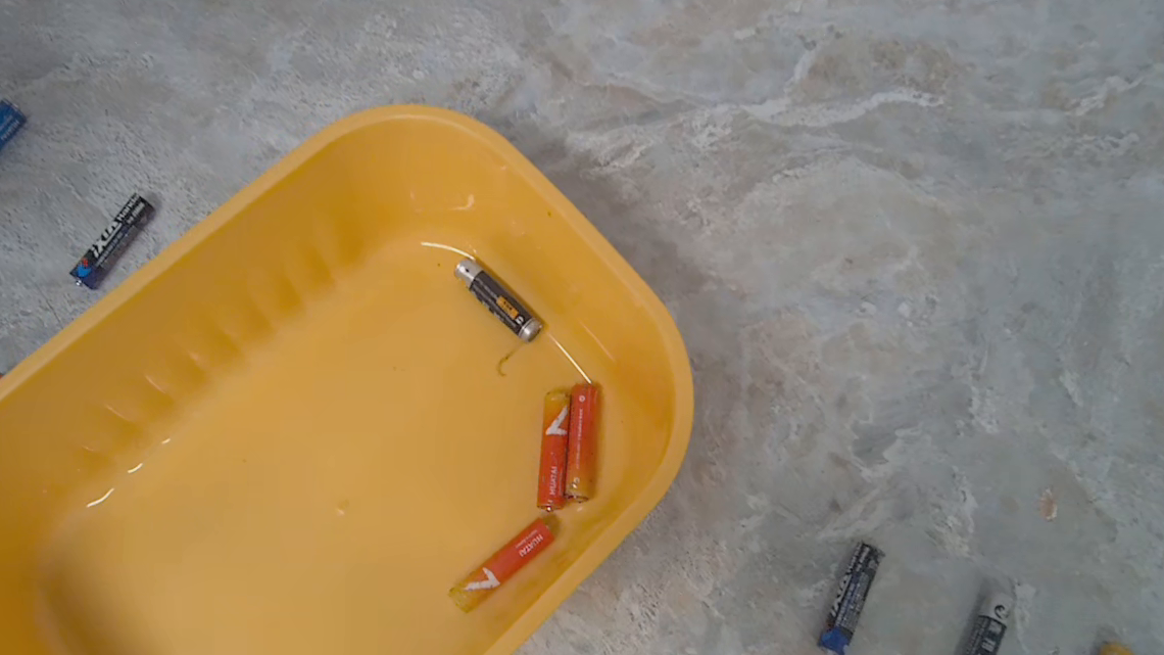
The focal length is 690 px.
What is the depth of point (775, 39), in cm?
33.6
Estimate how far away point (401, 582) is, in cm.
27.0
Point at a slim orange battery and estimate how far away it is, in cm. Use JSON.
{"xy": [584, 423], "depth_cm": 27.8}
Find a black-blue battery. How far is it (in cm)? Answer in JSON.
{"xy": [135, 215], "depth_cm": 30.1}
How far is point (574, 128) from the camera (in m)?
0.323
